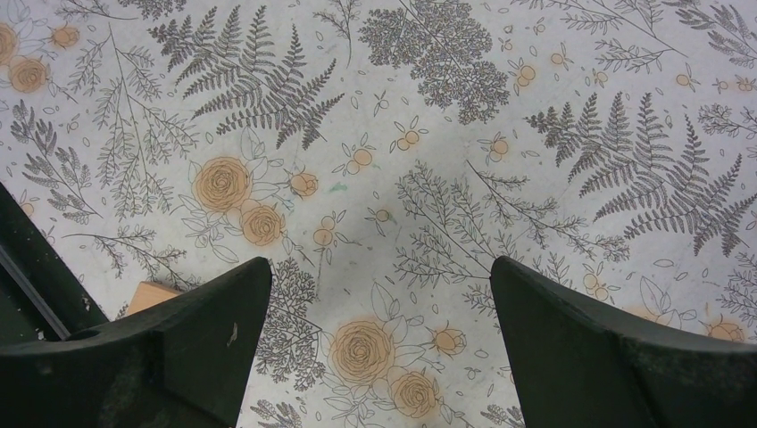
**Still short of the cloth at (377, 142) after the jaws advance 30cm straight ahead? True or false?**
False.

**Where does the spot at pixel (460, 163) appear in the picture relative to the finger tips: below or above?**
Above.

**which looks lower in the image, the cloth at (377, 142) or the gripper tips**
The gripper tips.

